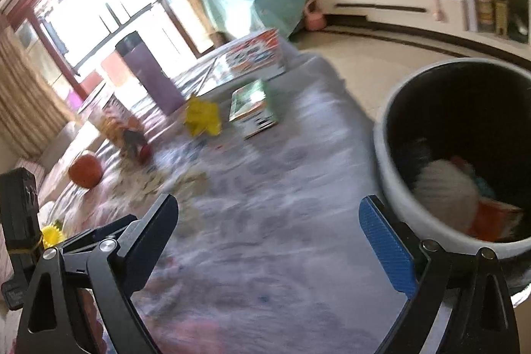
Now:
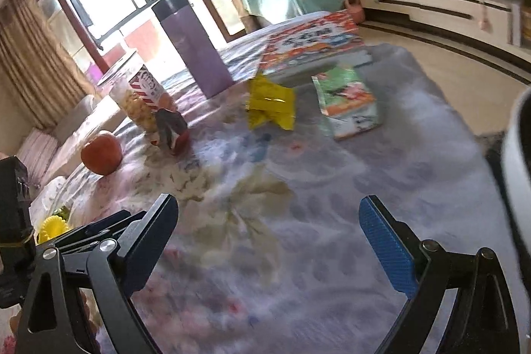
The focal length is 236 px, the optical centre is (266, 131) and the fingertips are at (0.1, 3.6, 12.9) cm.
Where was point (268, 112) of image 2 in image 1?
[201, 123]
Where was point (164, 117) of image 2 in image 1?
[131, 134]
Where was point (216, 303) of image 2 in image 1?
[162, 262]
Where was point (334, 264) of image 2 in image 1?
[233, 225]
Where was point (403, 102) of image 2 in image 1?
[299, 103]
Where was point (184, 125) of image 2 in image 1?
[146, 139]
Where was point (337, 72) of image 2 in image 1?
[251, 85]
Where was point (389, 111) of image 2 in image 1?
[287, 112]
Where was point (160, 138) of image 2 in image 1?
[128, 152]
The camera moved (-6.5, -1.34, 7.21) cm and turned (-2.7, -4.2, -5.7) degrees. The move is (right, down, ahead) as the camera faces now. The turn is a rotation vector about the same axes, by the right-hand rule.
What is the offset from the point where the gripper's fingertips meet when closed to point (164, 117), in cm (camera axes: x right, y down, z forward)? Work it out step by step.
In image 1: (131, 134)
Lens distortion: too large to triangulate
Depth ~ 28.5 cm
Right of the camera ~ -13.2 cm
Down from the camera ~ -1.9 cm
From the fingertips = (right, down, depth) - fingertips = (-13.2, -1.9, 28.5) - (0.1, 3.6, 12.9) = (-13.3, -5.5, 15.6) cm
Between the fingers? no
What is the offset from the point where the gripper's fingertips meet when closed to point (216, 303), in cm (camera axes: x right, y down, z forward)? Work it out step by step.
In image 1: (162, 262)
Lens distortion: too large to triangulate
Depth ~ 13.3 cm
Right of the camera ~ -3.6 cm
Down from the camera ~ 12.3 cm
From the fingertips = (right, down, depth) - fingertips = (-3.6, 12.3, 13.3) - (0.1, 3.6, 12.9) = (-3.7, 8.7, 0.4) cm
Between the fingers? no
